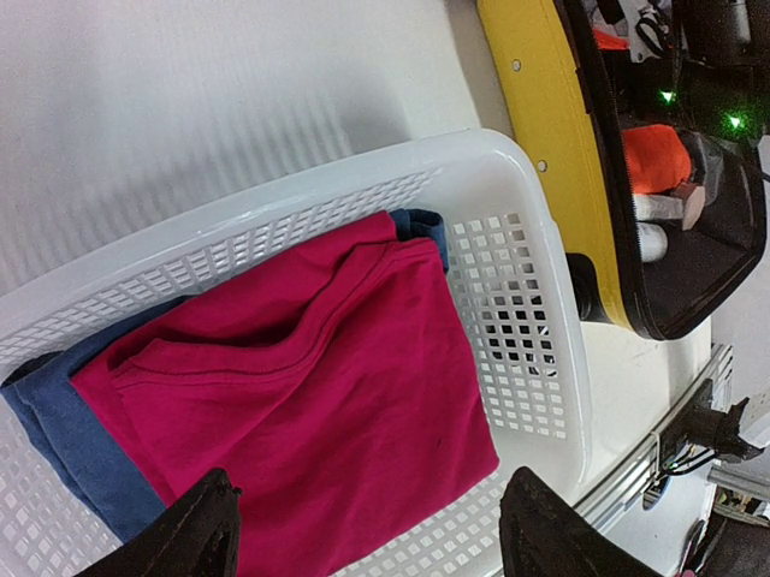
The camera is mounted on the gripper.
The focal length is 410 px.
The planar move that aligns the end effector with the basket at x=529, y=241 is 0.09 m to the right and 0.01 m up.
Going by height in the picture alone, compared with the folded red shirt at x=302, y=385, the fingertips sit lower.
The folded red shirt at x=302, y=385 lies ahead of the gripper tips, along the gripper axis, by 0.12 m.
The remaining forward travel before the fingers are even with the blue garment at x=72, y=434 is 0.06 m.
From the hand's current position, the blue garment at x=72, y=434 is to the left.
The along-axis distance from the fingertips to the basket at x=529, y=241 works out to 0.15 m.
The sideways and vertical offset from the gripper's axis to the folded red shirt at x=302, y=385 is 0.04 m to the left and 0.06 m down.
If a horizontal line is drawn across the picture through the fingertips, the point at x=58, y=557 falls below it.
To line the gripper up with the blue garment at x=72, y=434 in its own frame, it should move 0.16 m to the left and 0.06 m down.
